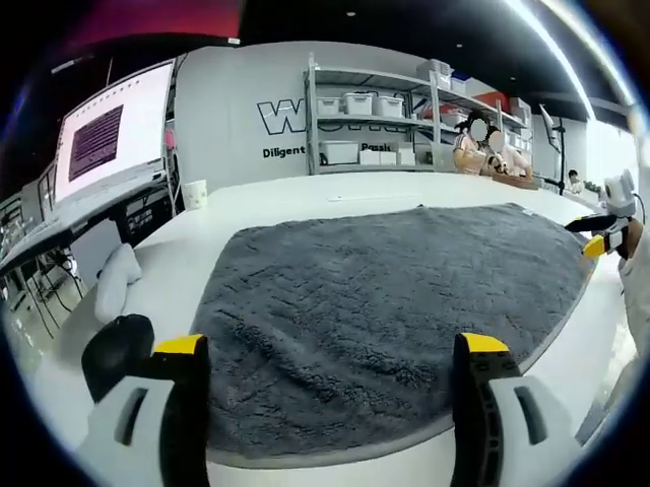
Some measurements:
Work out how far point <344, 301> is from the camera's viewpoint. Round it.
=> about 17 cm
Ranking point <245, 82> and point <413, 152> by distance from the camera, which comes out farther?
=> point <413, 152>
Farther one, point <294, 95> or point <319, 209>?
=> point <294, 95>
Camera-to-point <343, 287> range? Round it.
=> about 19 cm
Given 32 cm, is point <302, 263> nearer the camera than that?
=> yes
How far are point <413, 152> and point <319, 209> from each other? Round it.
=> about 270 cm
